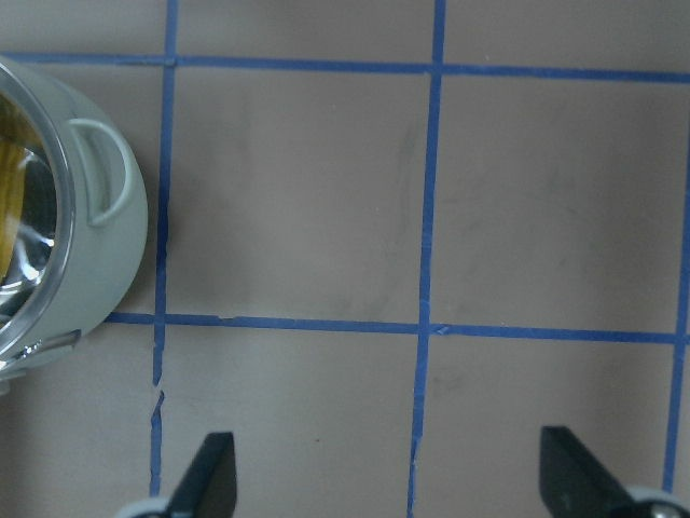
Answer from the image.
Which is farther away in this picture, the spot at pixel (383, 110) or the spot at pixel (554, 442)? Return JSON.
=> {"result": "spot at pixel (383, 110)"}
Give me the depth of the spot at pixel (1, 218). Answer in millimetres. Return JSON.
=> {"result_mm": 418}
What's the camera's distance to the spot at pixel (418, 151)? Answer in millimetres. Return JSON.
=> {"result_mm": 451}
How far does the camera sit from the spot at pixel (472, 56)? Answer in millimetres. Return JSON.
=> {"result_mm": 445}
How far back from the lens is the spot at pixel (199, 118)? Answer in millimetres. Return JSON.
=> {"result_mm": 452}
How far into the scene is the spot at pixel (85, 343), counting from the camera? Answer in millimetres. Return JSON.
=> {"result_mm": 464}
